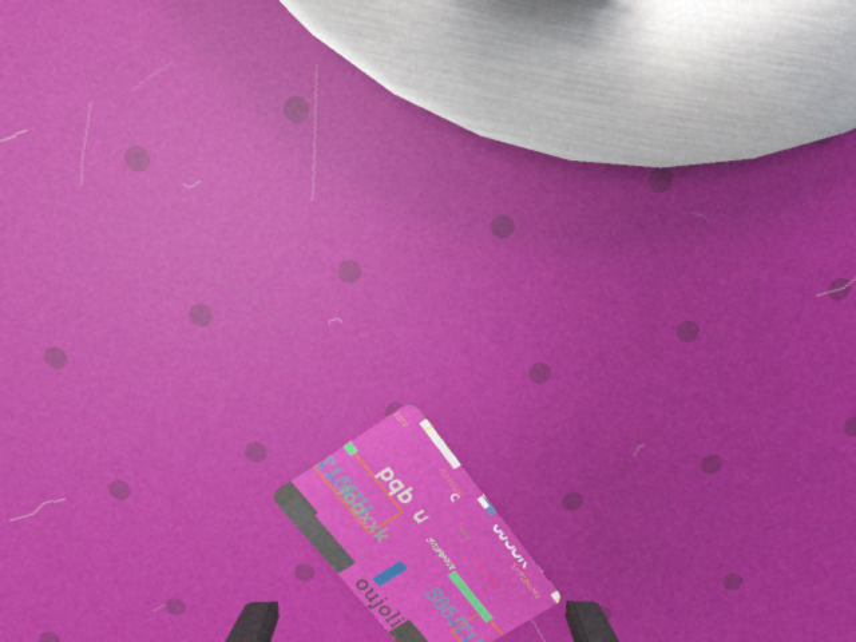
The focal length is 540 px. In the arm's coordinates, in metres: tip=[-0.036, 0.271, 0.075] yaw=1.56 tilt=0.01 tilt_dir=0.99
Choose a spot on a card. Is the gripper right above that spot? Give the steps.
Card: at (416, 535)
Where the gripper would land: (421, 516)
Offset right in the image ≈ -0.002 m
Offset up in the image ≈ -0.007 m
Image right, in the arm's axes = (cos(yaw), sin(yaw)) = (cos(1.56), sin(1.56)) = (0.011, 1.000)
Image up, in the arm's axes = (-sin(yaw), cos(yaw)) = (-1.000, 0.011)
Move = offset right × image right + offset up × image up = -0.002 × (0.011, 1.000) + (-0.007) × (-1.000, 0.011) = (0.007, -0.002) m
Target = tip + move = (-0.036, 0.271) + (0.007, -0.002) = (-0.029, 0.269) m
Length of the move = √(0.007² + (-0.002)²) = 0.007 m
Lined up (within 0.02 m)? 0.007 < 0.02, so yes
